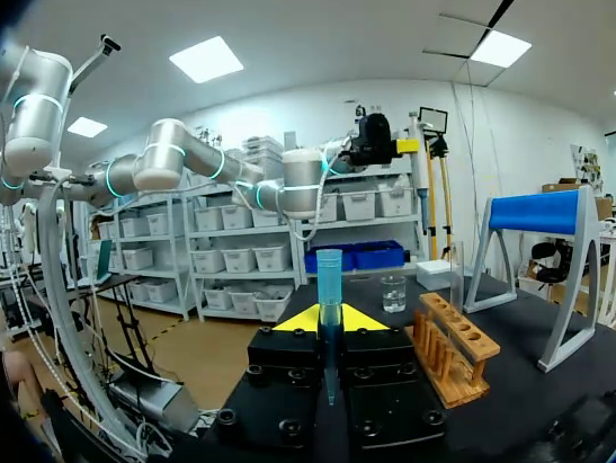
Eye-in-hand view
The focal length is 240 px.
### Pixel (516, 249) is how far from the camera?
Maybe 6.9 feet.

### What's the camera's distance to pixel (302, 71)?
It's about 7.3 feet away.

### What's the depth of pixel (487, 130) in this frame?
Around 7.1 feet.

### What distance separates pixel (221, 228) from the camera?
About 7.6 feet from the camera.

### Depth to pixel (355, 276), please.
Around 7.3 feet.

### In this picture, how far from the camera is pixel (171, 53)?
It's roughly 5.0 feet from the lens.

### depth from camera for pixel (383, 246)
About 7.5 feet from the camera.

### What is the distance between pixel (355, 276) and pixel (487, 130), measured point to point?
Around 8.2 feet, point to point.

